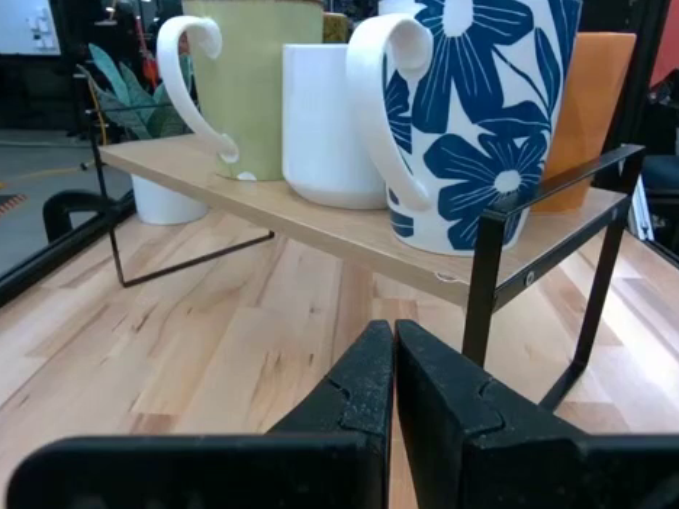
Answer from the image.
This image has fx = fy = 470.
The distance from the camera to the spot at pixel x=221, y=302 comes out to 19 inches.
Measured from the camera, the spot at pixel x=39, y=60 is 185 inches away.
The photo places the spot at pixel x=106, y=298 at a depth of 19 inches.
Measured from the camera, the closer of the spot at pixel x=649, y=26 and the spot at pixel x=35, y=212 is the spot at pixel x=649, y=26.
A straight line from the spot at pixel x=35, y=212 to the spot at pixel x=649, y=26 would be 145 inches long.
